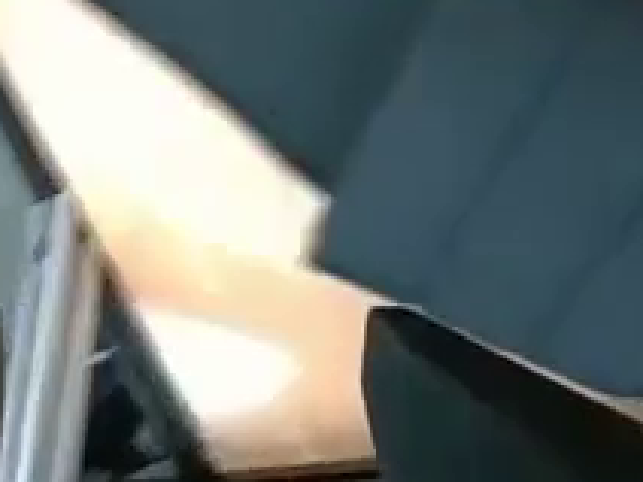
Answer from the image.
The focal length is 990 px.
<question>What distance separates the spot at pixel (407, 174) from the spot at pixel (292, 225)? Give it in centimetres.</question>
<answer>roughly 9.5 cm</answer>
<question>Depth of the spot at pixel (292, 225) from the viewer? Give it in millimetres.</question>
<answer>roughly 267 mm</answer>
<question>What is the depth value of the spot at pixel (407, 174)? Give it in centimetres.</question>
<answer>roughly 17.6 cm</answer>
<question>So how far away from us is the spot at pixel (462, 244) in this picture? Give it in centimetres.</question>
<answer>roughly 18.1 cm</answer>
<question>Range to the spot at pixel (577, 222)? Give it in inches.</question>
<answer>roughly 6.9 in</answer>
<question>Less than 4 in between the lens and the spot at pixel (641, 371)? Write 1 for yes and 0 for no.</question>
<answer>0</answer>
